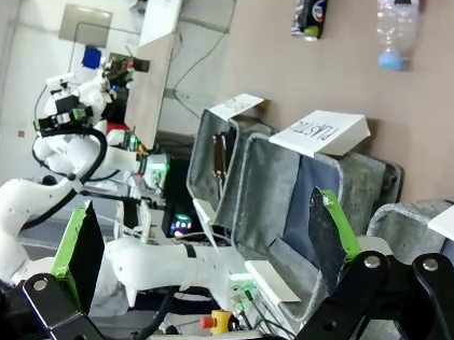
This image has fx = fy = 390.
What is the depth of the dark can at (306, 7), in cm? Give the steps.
True size ≈ 5.5 cm
Endpoints: (296, 5), (326, 11)
Apparent size = sqrt((326 - 296)^2 + (11 - 5)^2) = 31 px
Distance = focal length * true size / apparent size = 390 * 5.5 / 31 = 69.2 cm
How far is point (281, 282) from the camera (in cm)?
57.7
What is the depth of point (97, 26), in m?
4.698
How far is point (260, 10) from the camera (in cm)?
94.4
